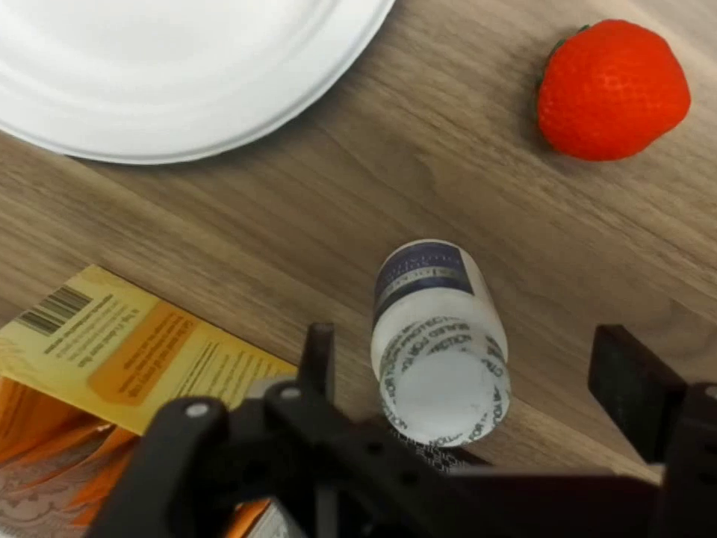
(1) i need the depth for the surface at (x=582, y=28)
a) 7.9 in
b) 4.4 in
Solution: a) 7.9 in
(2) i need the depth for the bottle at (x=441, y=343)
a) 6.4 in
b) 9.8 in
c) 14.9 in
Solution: a) 6.4 in
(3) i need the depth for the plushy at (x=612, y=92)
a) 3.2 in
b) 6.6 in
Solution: b) 6.6 in
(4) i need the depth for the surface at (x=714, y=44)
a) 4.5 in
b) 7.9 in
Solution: b) 7.9 in
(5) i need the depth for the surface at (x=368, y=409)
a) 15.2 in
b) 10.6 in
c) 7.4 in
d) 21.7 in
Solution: b) 10.6 in
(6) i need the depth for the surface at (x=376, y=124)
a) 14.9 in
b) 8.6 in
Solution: b) 8.6 in
